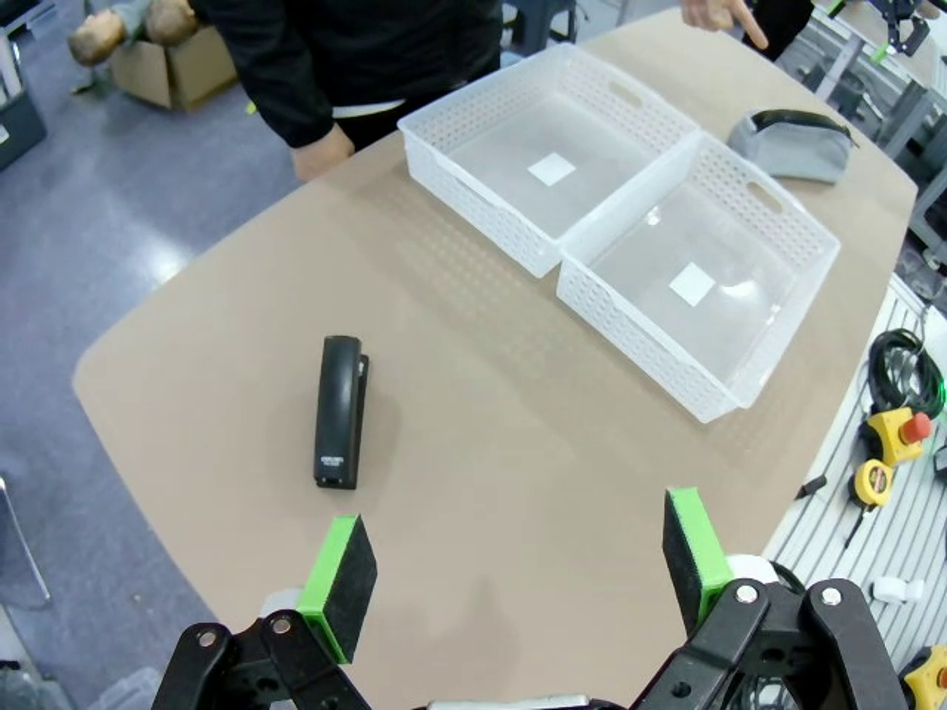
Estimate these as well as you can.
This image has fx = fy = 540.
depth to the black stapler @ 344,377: 40.3 centimetres.
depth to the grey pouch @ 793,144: 61.6 centimetres.
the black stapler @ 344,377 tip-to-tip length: 11.9 centimetres.
